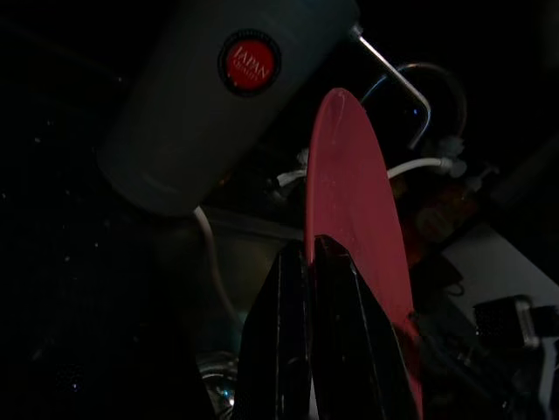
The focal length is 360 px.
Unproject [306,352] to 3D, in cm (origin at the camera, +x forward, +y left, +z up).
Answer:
(6.7, -0.5, -2.8)

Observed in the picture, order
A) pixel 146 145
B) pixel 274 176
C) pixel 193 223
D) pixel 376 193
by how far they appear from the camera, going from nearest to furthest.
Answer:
pixel 376 193, pixel 146 145, pixel 193 223, pixel 274 176

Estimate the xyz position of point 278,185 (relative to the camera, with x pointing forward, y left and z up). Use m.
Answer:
(0.568, 0.004, 0.034)

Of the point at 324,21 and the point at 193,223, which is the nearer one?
the point at 324,21

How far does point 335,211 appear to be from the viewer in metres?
0.173

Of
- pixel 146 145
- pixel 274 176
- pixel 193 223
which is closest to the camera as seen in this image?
pixel 146 145

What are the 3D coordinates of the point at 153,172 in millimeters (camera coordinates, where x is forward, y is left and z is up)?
(313, 112, 30)

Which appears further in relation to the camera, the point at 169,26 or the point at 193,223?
the point at 193,223

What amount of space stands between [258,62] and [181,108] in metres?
0.072

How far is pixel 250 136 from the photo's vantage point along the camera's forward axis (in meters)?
0.322

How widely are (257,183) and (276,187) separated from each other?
3.3 centimetres

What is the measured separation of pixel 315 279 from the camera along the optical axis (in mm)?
86

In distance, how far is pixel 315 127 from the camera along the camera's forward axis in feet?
0.418

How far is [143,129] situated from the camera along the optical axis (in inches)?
11.74

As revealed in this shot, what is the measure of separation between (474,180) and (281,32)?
22.93 inches

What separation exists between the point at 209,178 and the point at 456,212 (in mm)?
586

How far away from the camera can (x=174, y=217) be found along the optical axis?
0.365 meters

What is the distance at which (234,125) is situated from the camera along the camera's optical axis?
0.303 m

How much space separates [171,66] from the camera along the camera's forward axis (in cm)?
27.8

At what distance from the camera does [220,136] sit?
307mm

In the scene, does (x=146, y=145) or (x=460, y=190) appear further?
(x=460, y=190)

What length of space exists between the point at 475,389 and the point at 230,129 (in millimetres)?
254

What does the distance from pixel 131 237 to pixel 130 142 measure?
82 millimetres
